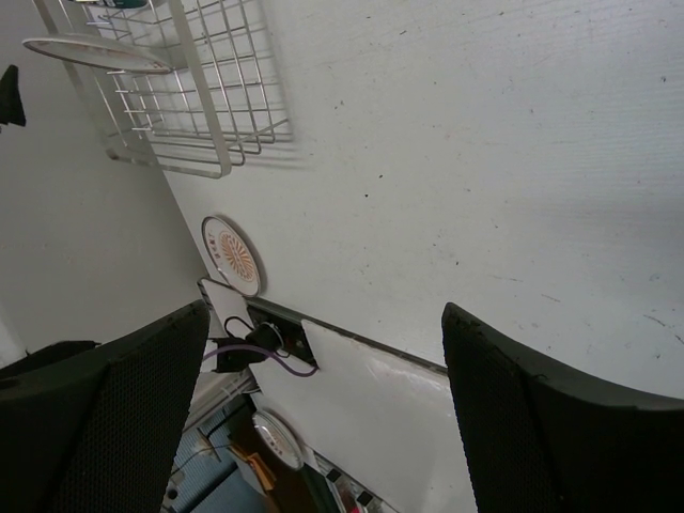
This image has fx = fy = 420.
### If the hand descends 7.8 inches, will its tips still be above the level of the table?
yes

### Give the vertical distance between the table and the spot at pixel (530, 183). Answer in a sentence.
Its height is 0.0 inches.

